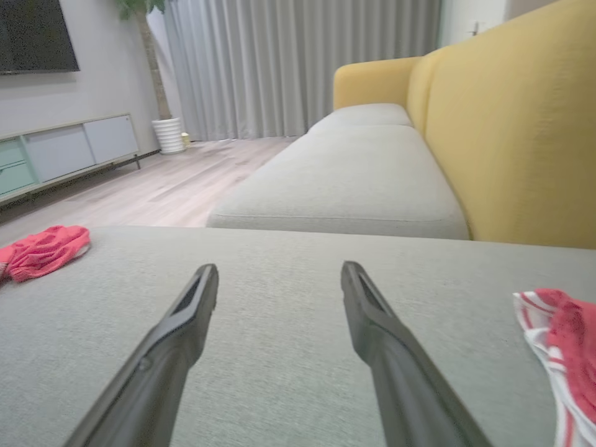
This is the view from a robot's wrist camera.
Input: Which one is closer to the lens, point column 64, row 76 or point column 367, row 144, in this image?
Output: It's point column 367, row 144.
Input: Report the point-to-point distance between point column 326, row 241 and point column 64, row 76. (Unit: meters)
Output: ~3.10 meters
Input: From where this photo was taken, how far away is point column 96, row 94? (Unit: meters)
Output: Point column 96, row 94 sits about 2.77 meters away.
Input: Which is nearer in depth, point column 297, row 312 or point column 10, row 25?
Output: The nearer one is point column 297, row 312.
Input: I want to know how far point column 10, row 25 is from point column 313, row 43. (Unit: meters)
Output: Roughly 2.67 meters in a straight line.
